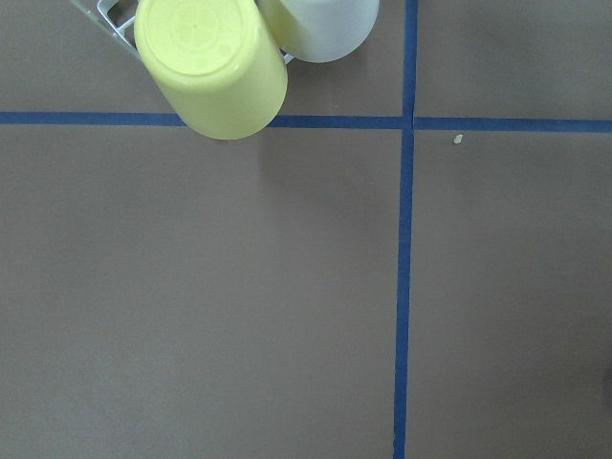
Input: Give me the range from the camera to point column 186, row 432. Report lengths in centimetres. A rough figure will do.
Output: Roughly 36 cm
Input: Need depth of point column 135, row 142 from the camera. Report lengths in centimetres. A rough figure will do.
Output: Roughly 36 cm
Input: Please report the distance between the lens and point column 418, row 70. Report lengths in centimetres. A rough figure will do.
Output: Roughly 35 cm
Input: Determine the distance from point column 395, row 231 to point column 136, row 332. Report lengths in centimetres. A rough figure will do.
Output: Roughly 22 cm
